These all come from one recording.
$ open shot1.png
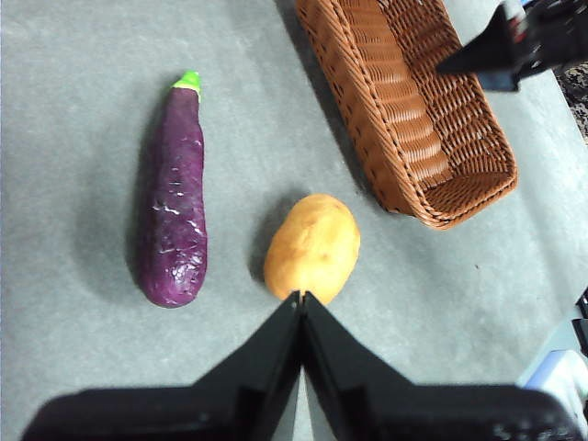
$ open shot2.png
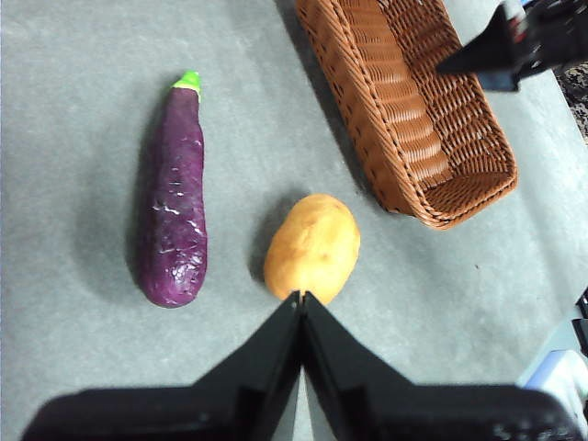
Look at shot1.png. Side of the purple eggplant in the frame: left.
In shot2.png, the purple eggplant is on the left.
